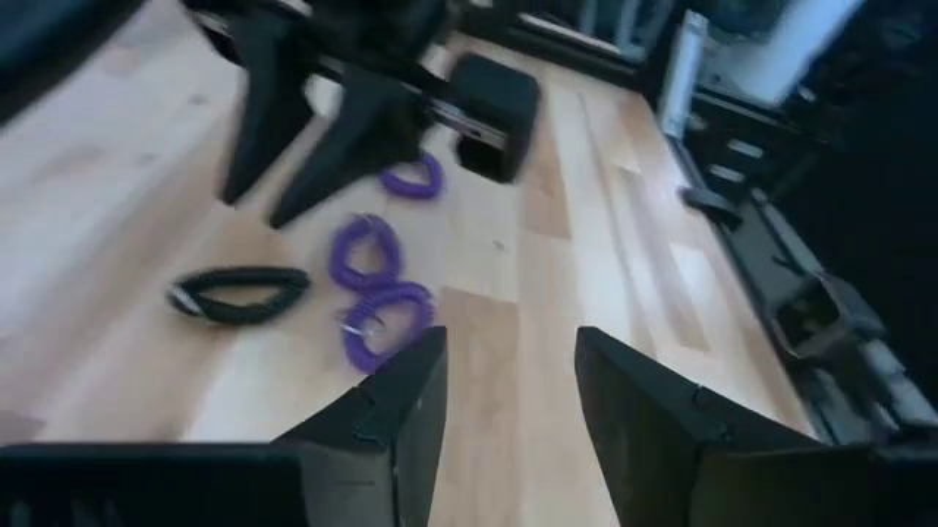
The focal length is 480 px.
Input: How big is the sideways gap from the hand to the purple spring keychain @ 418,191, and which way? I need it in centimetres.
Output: 4.7 centimetres to the left.
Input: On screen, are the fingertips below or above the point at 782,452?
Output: Above.
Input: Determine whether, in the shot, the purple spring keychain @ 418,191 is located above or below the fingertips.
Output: Above.
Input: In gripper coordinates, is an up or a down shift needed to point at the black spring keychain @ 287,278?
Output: Down.
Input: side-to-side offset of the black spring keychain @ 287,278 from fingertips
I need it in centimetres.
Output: 10.2 centimetres to the left.
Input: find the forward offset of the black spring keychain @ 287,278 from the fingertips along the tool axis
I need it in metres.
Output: About 0.121 metres.
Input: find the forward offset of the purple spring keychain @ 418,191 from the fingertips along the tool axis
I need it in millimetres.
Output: About 220 millimetres.
